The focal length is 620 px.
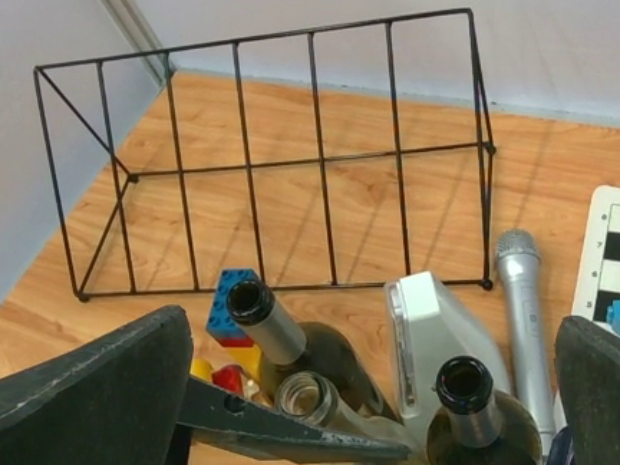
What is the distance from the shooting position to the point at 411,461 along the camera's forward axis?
0.416 meters

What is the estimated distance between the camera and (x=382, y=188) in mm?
771

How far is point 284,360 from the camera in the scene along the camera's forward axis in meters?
0.408

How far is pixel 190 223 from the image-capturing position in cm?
78.9

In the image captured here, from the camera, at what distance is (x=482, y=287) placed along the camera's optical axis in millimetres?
644

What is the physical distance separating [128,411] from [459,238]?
1.991 feet

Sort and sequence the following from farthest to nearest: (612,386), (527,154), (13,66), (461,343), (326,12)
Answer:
(13,66)
(326,12)
(527,154)
(461,343)
(612,386)

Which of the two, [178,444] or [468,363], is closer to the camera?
[178,444]

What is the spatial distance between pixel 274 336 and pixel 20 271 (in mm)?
686

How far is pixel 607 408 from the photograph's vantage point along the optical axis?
10.2 cm

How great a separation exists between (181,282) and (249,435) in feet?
1.837

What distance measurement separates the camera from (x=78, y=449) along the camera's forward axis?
0.103 metres

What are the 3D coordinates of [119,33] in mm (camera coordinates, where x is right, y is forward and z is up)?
(-292, 1021, 311)

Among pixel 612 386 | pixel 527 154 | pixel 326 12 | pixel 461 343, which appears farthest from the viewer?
pixel 326 12

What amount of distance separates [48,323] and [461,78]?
0.616m

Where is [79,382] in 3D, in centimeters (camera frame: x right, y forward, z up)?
(-3.6, 10.3, -2.4)

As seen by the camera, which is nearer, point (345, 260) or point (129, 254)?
point (345, 260)

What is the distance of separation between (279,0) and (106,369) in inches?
31.85

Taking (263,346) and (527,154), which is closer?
(263,346)

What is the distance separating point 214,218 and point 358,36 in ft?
1.015

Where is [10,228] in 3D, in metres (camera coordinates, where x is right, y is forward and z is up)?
(-0.413, 0.926, 0.004)

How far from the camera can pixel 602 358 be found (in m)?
0.105

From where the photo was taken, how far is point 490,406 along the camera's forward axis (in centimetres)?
30.1
